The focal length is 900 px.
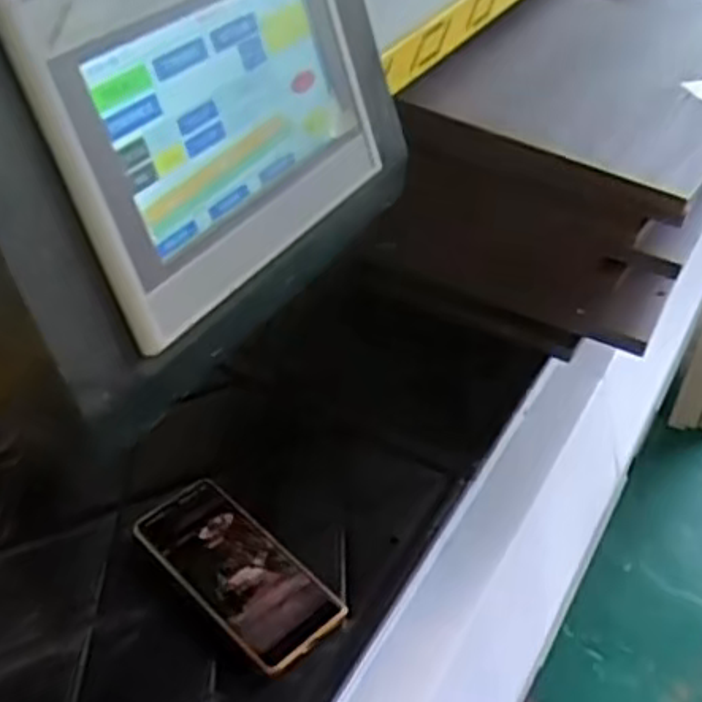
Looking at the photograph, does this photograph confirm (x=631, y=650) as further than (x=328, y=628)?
Yes

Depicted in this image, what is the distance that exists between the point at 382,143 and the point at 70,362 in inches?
9.28

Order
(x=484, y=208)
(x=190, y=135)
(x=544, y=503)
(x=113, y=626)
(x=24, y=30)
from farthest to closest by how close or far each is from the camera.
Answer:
(x=544, y=503) > (x=484, y=208) > (x=113, y=626) > (x=190, y=135) > (x=24, y=30)

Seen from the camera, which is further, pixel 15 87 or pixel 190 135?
pixel 190 135

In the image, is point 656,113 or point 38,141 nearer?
point 38,141

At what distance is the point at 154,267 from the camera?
1.221 ft

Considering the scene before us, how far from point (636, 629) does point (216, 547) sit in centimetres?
120.9

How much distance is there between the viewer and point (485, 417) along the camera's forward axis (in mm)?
1054

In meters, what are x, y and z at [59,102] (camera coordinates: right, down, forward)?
(-0.109, -0.093, 0.331)

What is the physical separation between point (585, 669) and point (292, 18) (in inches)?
56.15

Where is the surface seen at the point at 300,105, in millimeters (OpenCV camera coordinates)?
(-26, -123, 452)

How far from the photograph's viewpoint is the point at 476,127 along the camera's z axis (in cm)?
82.5

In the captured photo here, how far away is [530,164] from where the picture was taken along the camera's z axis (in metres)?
0.799

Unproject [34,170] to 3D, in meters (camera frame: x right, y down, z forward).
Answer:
(-0.120, -0.068, 0.336)

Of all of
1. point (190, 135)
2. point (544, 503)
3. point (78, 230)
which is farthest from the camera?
point (544, 503)

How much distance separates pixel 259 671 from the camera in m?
0.612

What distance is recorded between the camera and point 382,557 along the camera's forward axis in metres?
0.702

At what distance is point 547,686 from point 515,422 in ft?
2.776

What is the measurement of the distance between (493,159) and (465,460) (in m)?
0.269

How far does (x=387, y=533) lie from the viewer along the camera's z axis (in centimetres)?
71.7

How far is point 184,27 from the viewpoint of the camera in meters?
0.382

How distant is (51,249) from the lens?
0.345 m

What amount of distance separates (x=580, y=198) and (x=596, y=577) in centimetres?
110.7
